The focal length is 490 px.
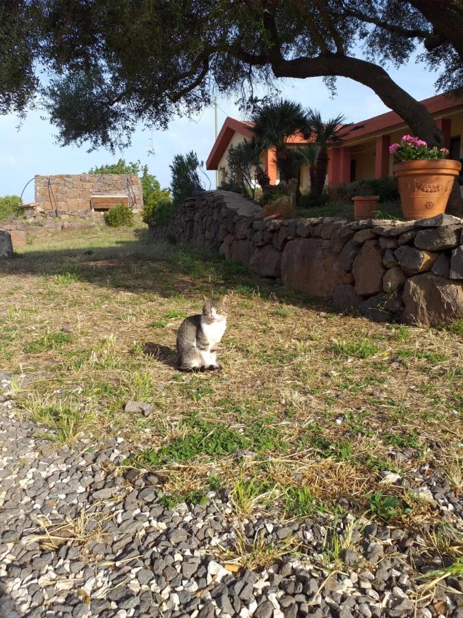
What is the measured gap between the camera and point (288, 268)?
771 centimetres

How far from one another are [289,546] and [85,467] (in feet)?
4.29

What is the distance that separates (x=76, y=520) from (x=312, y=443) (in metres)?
1.46

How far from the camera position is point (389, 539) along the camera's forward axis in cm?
225

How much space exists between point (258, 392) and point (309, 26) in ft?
19.0

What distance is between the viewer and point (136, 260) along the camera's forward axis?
10086 mm

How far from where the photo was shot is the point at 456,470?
2.67m

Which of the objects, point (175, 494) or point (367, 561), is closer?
point (367, 561)

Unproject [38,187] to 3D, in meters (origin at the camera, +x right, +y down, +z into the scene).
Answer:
(-8.57, -5.37, 21.53)

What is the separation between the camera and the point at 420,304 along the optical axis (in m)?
5.28

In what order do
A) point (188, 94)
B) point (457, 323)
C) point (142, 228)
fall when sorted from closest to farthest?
point (457, 323)
point (188, 94)
point (142, 228)

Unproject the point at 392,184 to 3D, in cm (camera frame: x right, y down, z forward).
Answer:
(361, -280, 1093)

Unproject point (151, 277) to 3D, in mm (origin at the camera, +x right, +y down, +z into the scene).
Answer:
(-1372, -538, 8375)

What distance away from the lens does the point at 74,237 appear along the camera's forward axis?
18703 mm

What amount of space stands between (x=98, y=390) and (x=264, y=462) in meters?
1.60

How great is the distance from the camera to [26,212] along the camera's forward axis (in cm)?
2125

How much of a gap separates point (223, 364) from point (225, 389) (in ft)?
1.91

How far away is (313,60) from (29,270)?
21.2 ft

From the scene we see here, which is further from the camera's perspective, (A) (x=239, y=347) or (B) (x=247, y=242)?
(B) (x=247, y=242)

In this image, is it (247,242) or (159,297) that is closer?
(159,297)

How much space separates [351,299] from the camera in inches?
248

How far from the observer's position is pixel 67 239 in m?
18.2

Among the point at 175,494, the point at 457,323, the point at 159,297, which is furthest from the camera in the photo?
the point at 159,297
